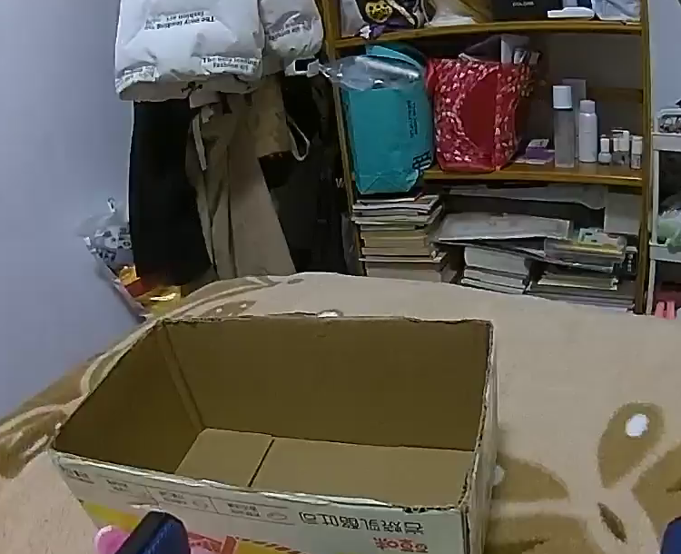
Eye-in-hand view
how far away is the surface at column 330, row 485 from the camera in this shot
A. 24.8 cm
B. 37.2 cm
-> B.
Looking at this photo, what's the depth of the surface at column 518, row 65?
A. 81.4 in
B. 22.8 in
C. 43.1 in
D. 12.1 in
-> C.
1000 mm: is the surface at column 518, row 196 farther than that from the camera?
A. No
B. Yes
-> B.
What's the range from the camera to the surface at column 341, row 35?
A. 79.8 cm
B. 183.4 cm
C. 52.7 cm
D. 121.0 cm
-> D.
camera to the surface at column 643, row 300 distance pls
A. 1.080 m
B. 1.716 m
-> A.
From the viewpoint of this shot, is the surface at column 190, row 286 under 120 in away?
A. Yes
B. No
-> A.
